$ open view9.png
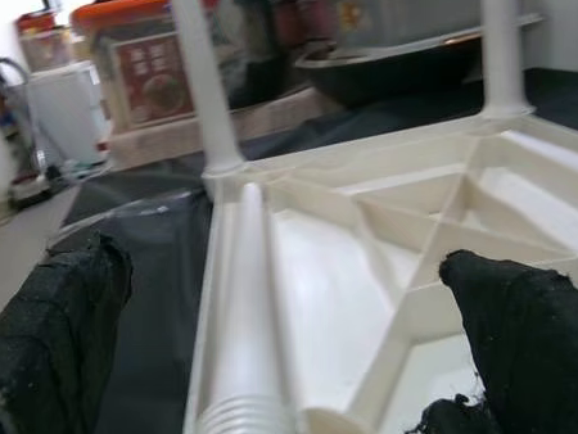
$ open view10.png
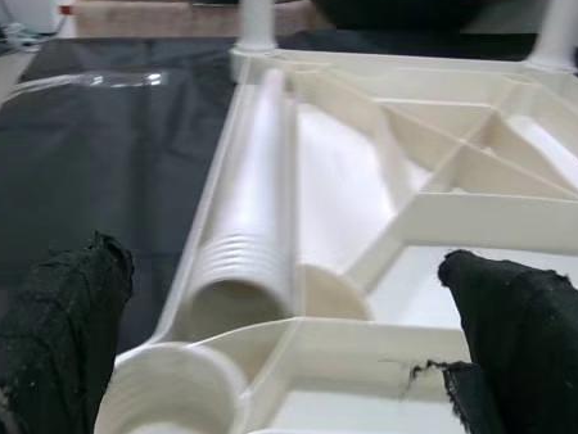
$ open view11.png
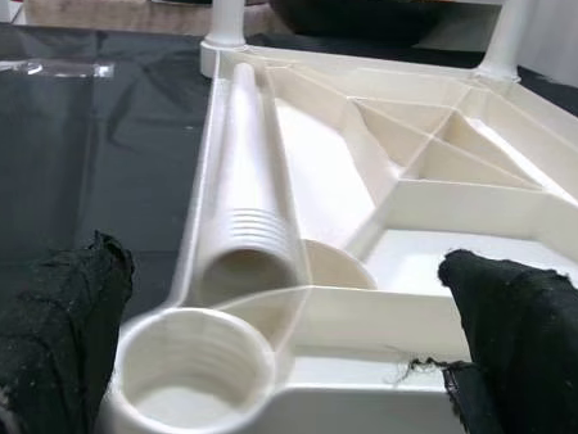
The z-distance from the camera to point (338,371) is nineteen centimetres.
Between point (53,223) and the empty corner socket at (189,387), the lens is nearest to the empty corner socket at (189,387).
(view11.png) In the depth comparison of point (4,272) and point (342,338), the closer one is point (342,338).
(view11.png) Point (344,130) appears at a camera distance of forty-five centimetres.
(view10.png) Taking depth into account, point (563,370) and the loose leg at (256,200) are twenty-one centimetres apart.
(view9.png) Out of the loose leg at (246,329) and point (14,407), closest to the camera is point (14,407).
